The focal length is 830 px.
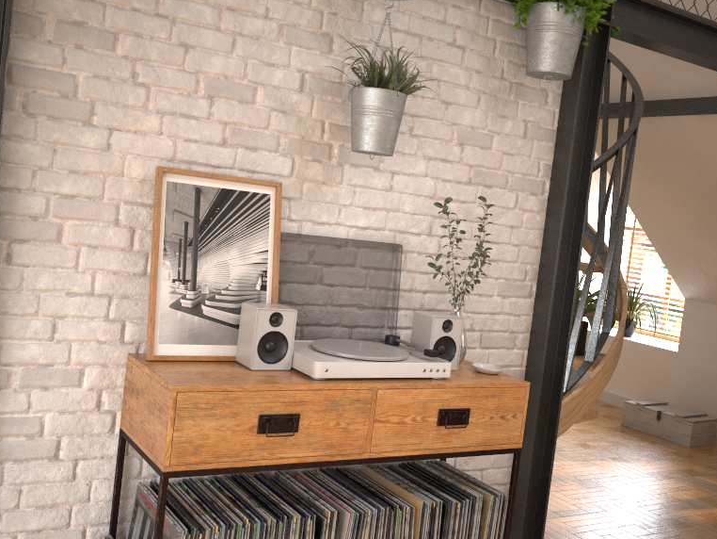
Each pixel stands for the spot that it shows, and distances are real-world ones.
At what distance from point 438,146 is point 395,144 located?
19 cm

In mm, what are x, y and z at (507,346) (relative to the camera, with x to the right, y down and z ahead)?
(611, 314, 3392)

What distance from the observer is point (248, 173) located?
274cm

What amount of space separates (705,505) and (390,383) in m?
3.19

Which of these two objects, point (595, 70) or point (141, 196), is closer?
point (141, 196)

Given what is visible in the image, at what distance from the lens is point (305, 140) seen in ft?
9.27

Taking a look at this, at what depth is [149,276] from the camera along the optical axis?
8.58 feet

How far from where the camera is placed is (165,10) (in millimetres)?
2543

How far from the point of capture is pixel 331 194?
2.90 metres

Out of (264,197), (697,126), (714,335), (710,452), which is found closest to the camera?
(264,197)

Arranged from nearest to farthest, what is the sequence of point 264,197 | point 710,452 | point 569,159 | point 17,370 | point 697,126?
1. point 17,370
2. point 264,197
3. point 569,159
4. point 697,126
5. point 710,452

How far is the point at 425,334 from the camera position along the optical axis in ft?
9.44

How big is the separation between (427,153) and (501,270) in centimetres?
59

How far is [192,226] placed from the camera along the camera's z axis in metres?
2.60

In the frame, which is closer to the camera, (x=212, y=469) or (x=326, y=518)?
(x=212, y=469)

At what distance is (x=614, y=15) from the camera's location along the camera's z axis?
343 centimetres

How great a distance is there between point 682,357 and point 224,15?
563 centimetres

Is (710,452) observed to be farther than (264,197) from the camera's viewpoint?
Yes

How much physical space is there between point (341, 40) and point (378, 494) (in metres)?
1.53

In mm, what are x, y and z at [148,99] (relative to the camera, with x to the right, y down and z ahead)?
(-635, -514, 2552)

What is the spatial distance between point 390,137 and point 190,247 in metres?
0.73

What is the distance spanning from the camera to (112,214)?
2536 mm

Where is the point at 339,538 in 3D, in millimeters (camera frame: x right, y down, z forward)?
(-59, 834, 2603)
